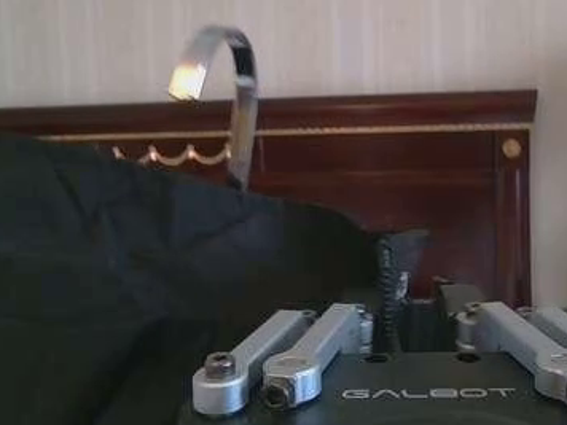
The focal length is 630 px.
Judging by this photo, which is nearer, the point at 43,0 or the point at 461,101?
the point at 461,101

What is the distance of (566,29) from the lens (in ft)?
4.85

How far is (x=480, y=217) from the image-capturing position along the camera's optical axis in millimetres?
1559

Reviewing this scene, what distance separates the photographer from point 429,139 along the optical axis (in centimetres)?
156.3

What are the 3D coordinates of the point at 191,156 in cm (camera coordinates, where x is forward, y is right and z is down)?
(176.7, -24.4, -15.6)

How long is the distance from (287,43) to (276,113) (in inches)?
7.86

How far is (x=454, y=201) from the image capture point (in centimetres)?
157.1

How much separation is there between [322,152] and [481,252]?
0.49m

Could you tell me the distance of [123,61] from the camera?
183.6cm

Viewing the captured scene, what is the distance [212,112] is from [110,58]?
0.37 metres

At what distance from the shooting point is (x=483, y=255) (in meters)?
1.57

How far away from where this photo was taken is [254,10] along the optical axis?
1704mm

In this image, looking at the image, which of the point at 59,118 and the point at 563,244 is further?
the point at 59,118

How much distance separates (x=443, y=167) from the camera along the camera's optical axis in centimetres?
156.5

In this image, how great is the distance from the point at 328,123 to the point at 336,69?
6.18 inches

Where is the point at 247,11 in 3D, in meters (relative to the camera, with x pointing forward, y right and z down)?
(1.711, -0.097, -0.551)
